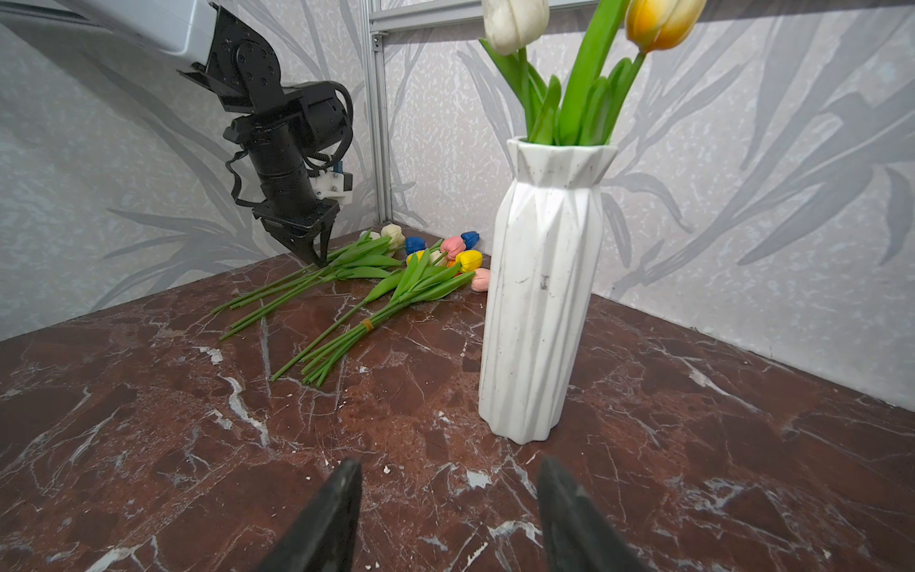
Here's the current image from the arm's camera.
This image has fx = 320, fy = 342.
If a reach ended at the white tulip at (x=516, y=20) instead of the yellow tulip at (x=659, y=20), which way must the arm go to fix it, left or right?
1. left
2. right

2

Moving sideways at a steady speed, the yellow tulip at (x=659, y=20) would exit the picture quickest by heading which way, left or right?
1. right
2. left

1

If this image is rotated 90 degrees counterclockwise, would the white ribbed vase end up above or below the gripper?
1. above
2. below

1

